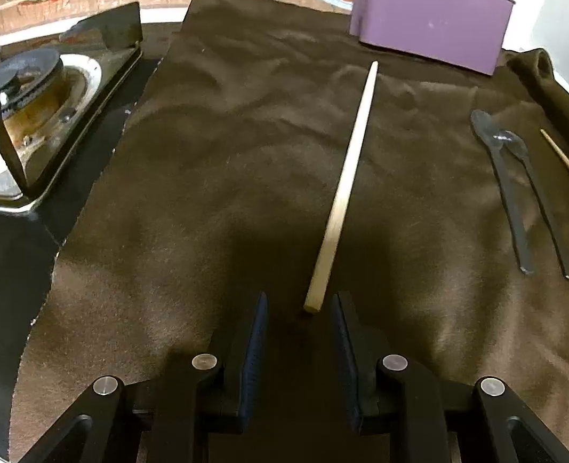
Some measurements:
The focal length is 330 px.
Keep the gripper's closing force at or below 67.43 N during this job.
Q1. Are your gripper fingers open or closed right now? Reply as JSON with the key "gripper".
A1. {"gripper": "open"}

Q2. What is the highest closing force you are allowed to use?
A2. 67.43 N

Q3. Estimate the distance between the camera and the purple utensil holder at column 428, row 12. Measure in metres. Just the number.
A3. 0.262

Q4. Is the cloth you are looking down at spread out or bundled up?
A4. The cloth is spread out over the surface, with some gentle wrinkles.

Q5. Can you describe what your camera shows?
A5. A thin, light-coloured stick lies on a brown cloth in front of two black gripper fingers, with dark spoon-like utensils to the right, part of a purple object at the top and a dark-rimmed item with a shiny metal part at the upper left.

